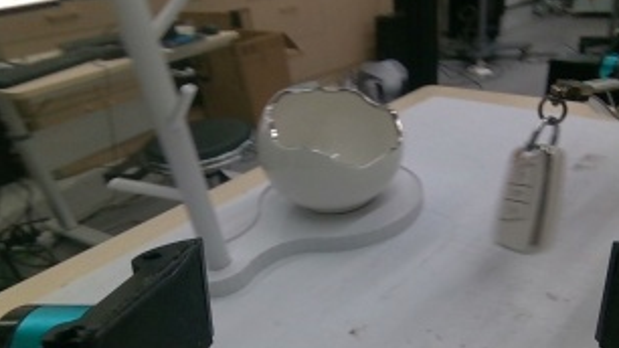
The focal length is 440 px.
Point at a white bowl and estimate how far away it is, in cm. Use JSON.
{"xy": [328, 138], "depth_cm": 45.6}
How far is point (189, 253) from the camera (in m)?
0.083
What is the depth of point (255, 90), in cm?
216.0
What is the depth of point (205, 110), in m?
2.350
